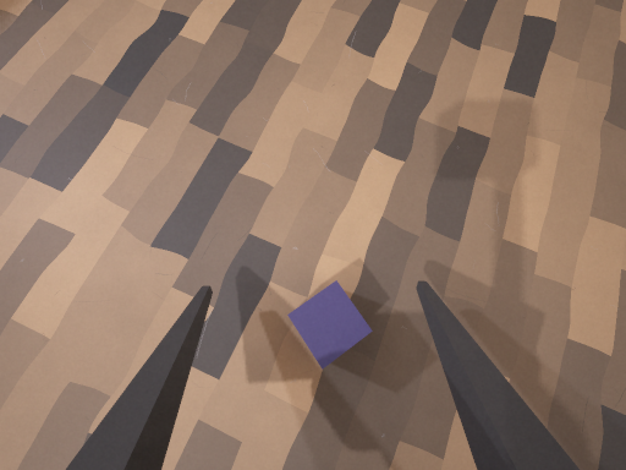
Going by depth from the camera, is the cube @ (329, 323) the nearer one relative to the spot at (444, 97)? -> Yep.
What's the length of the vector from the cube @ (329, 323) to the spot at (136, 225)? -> They're about 13.7 centimeters apart.
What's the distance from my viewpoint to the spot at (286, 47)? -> The depth is 21.7 centimeters.
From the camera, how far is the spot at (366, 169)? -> Around 18.9 centimeters.
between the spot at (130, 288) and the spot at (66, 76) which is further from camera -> Looks like the spot at (66, 76).
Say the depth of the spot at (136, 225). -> I'd estimate 17.6 centimeters.
